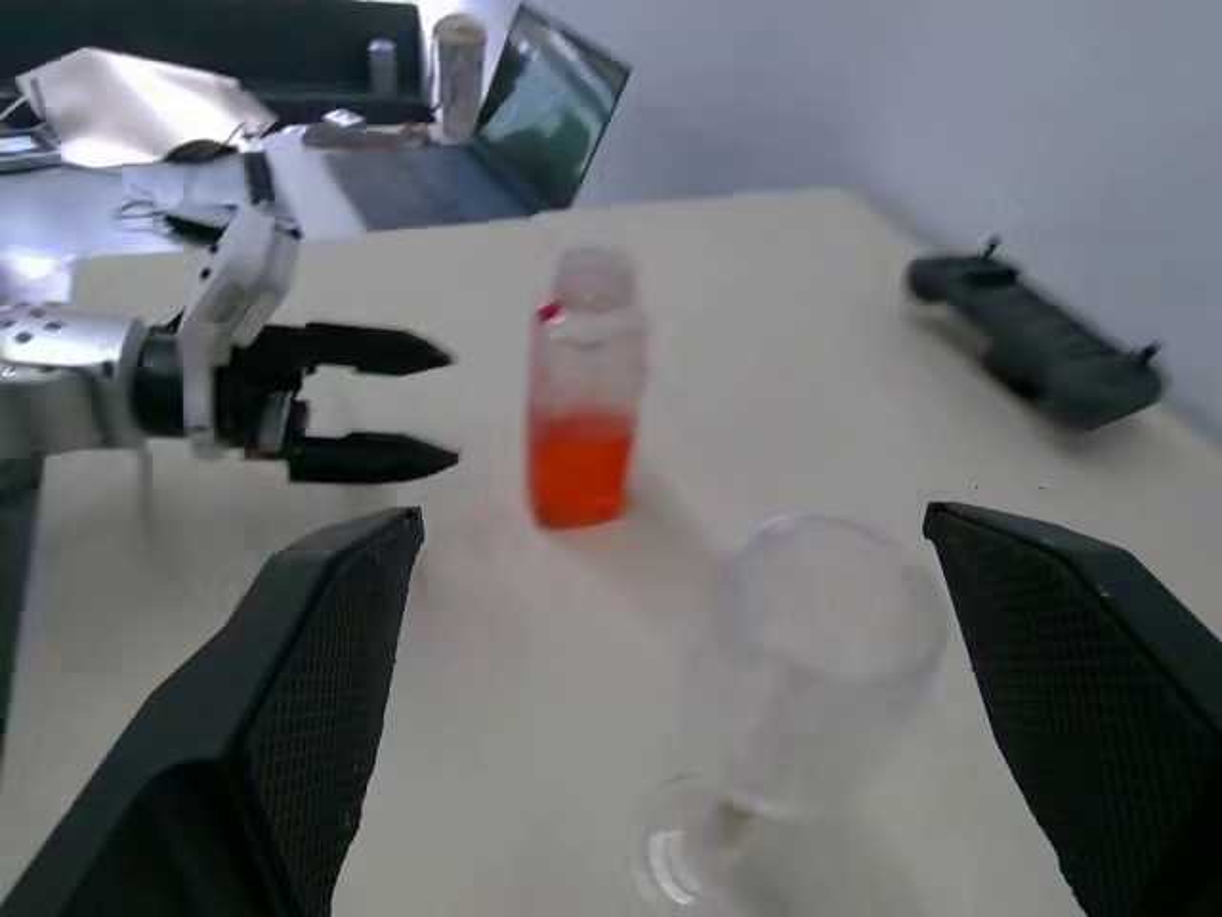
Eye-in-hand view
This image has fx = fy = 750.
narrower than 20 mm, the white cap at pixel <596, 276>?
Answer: no
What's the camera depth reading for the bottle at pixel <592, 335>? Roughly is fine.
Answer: 364 mm
